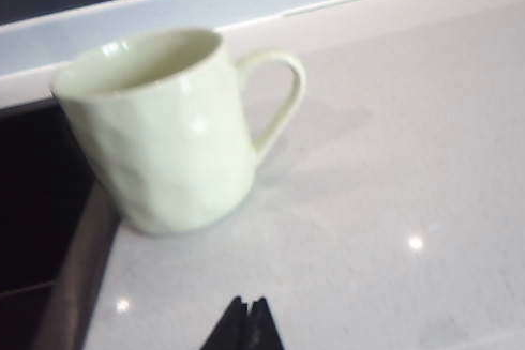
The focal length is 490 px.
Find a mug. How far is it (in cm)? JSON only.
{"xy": [168, 125], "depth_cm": 22.7}
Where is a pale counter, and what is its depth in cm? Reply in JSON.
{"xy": [463, 142], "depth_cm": 29.3}
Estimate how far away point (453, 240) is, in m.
0.228
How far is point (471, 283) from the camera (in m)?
0.206
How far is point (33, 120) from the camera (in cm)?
44.3
